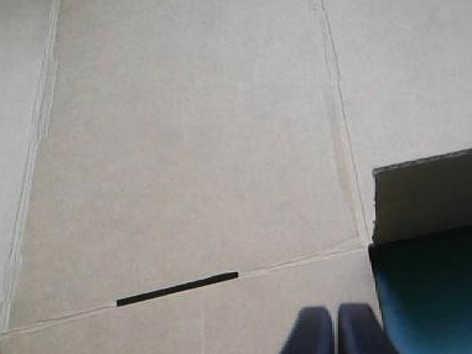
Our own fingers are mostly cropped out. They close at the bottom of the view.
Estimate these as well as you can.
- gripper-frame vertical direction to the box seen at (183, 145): down
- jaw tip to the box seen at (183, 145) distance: 9.2 inches
